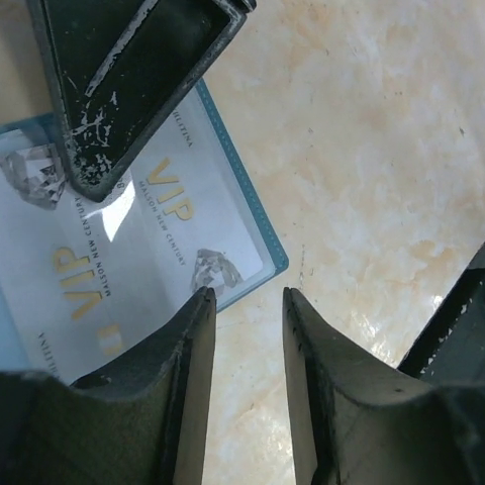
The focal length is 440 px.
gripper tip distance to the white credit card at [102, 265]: 60 mm
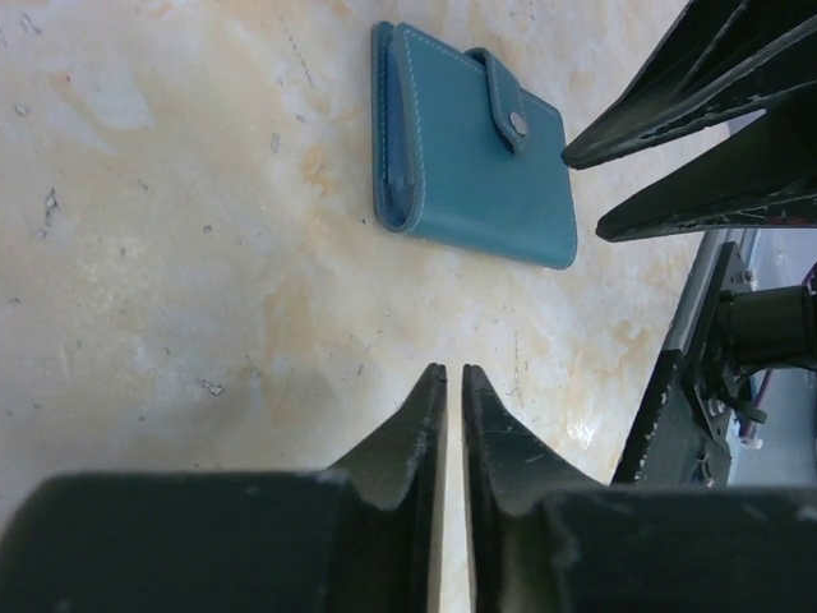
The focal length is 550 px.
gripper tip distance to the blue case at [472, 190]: 74 mm
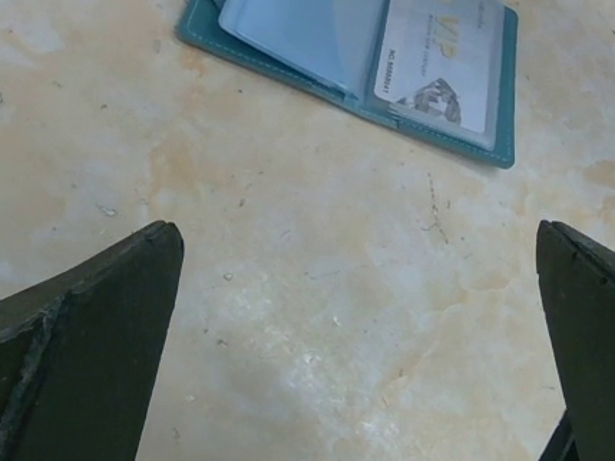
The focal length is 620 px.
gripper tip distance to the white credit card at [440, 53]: 163 mm
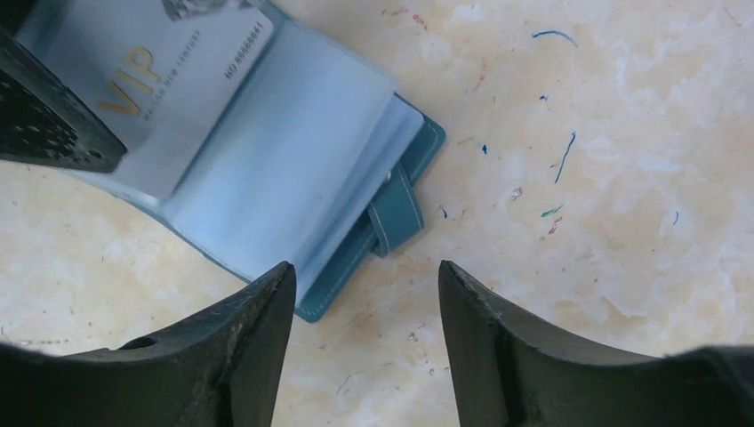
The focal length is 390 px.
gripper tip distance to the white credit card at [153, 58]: 108 mm
